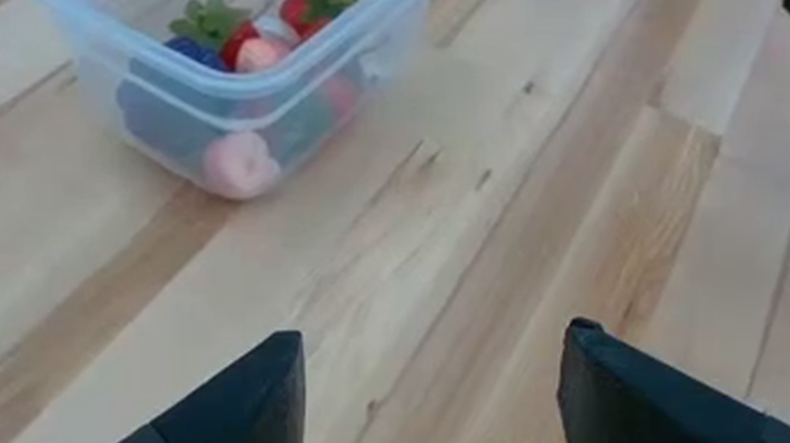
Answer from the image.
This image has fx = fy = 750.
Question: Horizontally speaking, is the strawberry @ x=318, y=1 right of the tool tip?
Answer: No

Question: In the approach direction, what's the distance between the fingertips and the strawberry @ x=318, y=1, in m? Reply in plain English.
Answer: The approach depth from the fingertips to the strawberry @ x=318, y=1 is about 0.309 meters.

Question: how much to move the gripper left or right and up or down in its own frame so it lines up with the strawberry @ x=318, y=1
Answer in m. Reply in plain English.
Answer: The sideways and vertical offset from the gripper's axis to the strawberry @ x=318, y=1 is 0.032 meters left and 0.036 meters up.

